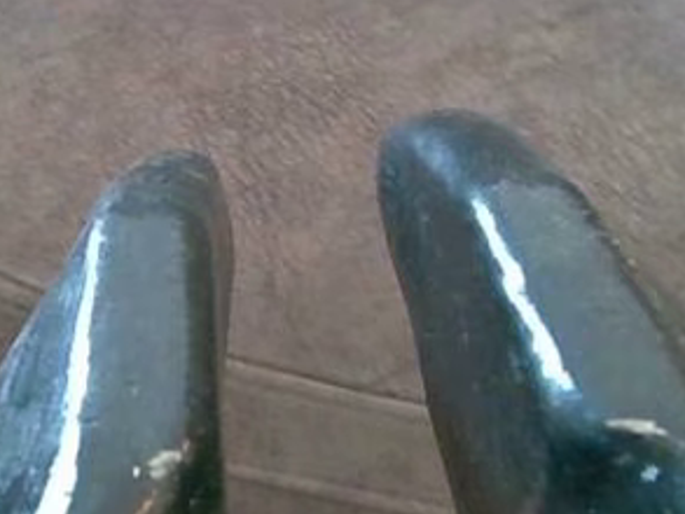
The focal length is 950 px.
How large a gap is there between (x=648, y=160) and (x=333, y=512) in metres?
0.143

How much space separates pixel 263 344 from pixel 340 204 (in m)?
0.047

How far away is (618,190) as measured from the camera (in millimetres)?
287

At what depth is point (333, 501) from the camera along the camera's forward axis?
11.58 inches

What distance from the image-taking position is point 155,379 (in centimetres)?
5.9

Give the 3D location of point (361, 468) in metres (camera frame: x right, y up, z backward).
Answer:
(0.004, -0.063, -0.288)

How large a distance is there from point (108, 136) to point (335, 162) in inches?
2.80

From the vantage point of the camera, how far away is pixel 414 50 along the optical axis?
30.7 centimetres

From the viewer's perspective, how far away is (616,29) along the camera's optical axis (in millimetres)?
318

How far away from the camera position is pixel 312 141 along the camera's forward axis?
11.32 inches

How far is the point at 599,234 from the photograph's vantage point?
7.2 cm

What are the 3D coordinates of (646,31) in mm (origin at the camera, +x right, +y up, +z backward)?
(98, 74, -318)

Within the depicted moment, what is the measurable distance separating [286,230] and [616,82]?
11.5cm

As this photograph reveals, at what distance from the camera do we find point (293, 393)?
0.280m

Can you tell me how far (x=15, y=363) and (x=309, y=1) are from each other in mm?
273

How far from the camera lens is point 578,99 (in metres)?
0.300

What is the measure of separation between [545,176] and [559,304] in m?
0.015

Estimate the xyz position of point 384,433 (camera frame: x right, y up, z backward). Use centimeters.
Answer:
(1.1, -5.1, -28.3)
